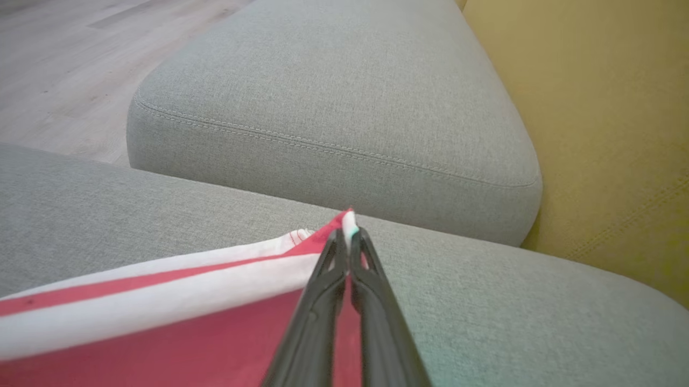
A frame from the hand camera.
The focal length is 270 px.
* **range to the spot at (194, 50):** 34.7 centimetres.
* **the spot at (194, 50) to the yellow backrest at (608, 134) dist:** 51.8 centimetres.
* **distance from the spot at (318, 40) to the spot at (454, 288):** 38.9 centimetres.
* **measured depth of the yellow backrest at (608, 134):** 28.7 centimetres.
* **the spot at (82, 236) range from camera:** 14.5 centimetres.
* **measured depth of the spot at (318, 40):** 38.6 centimetres.
